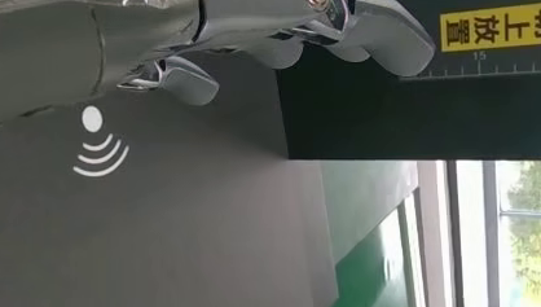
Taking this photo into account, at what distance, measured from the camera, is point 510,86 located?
12.54 inches

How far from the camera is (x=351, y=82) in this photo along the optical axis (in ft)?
1.227

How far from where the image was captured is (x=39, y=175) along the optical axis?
0.776 feet

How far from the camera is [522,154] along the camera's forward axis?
0.326 metres

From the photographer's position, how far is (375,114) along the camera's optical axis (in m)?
0.372

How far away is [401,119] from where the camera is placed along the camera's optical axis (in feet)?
1.188

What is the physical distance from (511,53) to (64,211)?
0.819 ft

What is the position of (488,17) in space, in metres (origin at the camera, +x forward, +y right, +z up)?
(0.315, 0.122, 0.076)

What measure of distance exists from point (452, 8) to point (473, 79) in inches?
1.68

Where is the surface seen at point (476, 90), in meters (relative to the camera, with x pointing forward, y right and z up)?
(0.330, 0.122, 0.037)

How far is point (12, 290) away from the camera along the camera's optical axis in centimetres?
22.0

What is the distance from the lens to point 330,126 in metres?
0.394

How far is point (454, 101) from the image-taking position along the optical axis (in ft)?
1.113

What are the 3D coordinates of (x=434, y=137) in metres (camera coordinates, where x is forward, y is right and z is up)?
(0.354, 0.104, 0.009)
